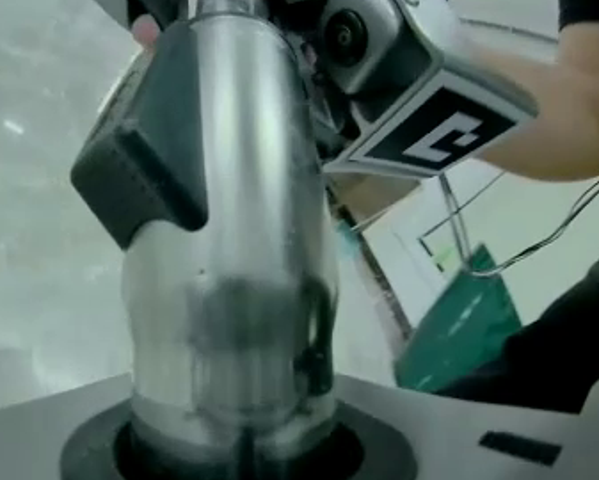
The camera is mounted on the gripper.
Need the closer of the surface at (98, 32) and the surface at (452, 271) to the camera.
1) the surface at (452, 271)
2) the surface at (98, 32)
2

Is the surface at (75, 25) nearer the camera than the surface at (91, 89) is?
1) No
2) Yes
1

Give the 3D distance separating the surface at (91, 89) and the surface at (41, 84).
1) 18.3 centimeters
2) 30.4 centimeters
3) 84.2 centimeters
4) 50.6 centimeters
1

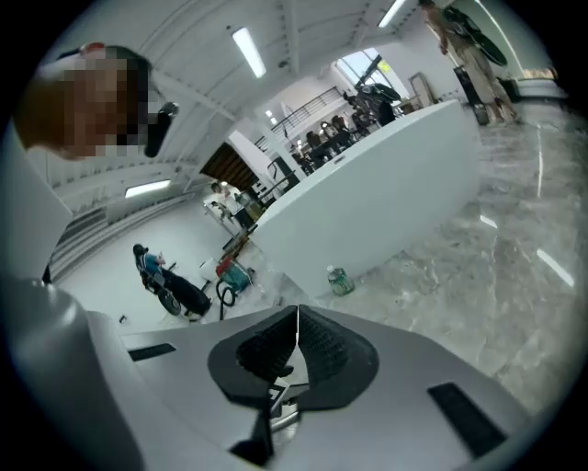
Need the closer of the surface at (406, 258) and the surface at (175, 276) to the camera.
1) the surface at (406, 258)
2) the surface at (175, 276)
1

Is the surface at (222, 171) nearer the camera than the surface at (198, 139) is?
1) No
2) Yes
1

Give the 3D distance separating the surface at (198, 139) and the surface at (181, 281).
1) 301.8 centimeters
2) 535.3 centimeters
1

